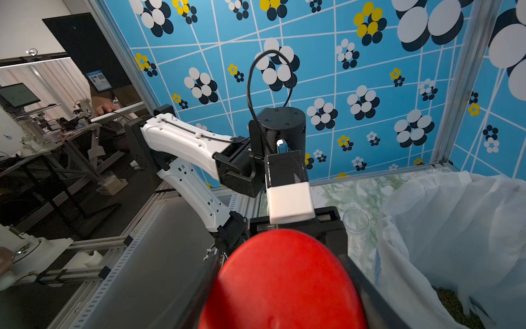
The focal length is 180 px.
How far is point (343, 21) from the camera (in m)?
0.495
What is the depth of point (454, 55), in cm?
52.3
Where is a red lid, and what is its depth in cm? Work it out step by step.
Pixel: (283, 284)
Endpoints: (216, 279), (349, 279)
Apparent size = 349 - 216 = 133 px
Physical size ≈ 5.1 cm
Depth = focal length * physical size / apparent size = 180 * 5.1 / 133 = 6.9 cm
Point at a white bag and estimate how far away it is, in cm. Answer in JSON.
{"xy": [452, 230], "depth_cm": 32.5}
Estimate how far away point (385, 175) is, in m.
0.689
